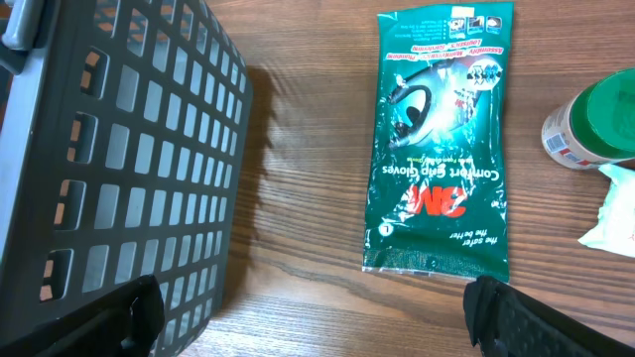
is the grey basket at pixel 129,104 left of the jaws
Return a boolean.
True
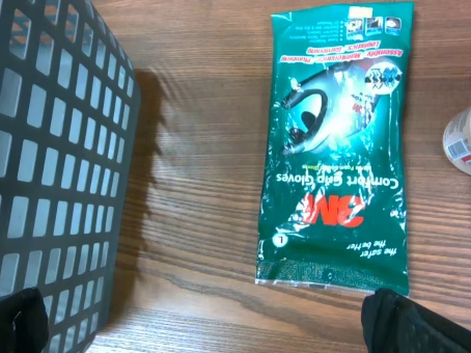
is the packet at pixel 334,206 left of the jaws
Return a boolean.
False
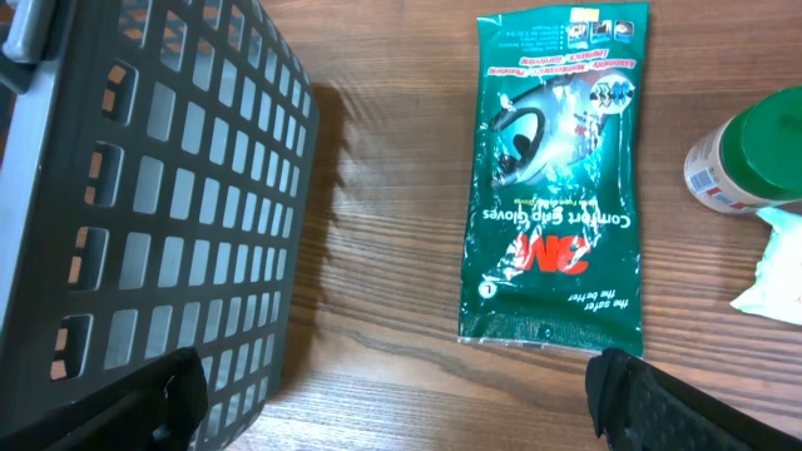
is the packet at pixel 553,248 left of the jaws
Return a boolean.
False
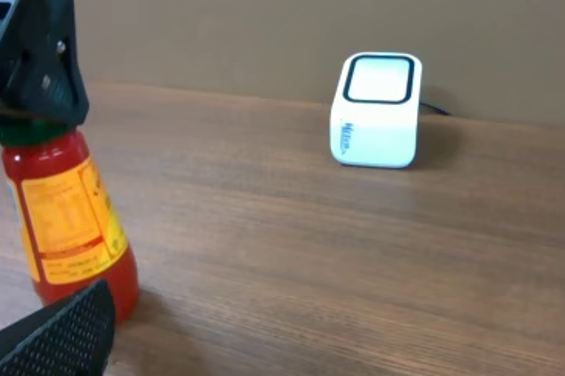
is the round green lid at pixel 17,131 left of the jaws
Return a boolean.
True
